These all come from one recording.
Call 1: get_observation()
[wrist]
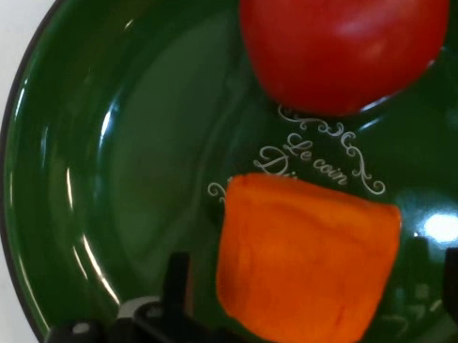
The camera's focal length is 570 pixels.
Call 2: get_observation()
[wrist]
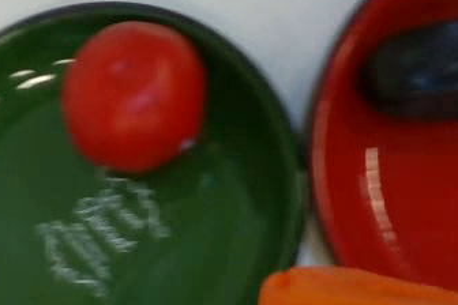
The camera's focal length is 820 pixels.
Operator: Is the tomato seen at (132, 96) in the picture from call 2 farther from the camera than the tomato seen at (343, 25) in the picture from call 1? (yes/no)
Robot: Yes.
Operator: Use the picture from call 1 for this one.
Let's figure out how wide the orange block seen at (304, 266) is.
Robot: 5.5 cm.
